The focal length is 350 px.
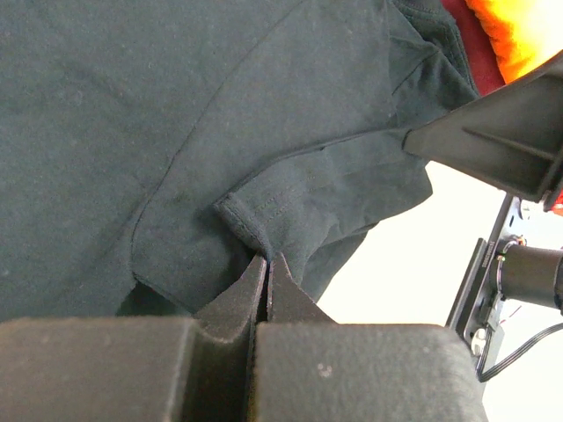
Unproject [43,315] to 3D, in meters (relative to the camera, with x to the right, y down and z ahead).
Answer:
(-0.092, 0.038, 0.130)

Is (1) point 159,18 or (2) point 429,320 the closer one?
(1) point 159,18

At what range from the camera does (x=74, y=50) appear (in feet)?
0.41

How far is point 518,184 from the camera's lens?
18.2cm

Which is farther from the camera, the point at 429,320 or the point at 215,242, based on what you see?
the point at 429,320

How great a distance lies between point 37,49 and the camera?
0.12 meters

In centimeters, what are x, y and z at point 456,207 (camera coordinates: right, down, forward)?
(16.7, -0.8, 33.1)

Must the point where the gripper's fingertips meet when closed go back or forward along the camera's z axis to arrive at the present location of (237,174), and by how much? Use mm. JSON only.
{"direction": "forward", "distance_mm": 25}

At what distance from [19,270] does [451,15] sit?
0.966 ft

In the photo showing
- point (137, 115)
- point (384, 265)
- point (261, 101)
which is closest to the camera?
point (137, 115)

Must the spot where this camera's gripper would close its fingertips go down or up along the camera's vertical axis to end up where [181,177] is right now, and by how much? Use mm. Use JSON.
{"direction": "up", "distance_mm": 36}

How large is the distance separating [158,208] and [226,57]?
80 millimetres

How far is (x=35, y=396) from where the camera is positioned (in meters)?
0.03

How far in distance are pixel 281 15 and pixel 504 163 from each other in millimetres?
145

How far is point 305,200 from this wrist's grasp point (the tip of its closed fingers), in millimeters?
42

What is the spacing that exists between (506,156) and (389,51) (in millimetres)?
107

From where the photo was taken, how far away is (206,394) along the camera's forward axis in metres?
0.05

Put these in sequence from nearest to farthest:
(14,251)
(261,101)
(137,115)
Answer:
1. (14,251)
2. (137,115)
3. (261,101)

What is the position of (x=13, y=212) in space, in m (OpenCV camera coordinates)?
(-0.097, -0.001, 0.122)

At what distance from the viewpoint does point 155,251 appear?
14.5 centimetres

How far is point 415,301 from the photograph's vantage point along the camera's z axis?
30.0cm

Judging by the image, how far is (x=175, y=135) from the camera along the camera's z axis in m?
0.15

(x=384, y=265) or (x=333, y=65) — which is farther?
(x=384, y=265)

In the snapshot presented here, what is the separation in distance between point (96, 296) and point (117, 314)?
0.01m

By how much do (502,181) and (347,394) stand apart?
0.646 ft

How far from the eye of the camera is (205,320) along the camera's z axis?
7.7 centimetres

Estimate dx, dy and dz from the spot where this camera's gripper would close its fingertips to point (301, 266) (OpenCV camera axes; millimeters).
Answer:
(15, 7, 24)
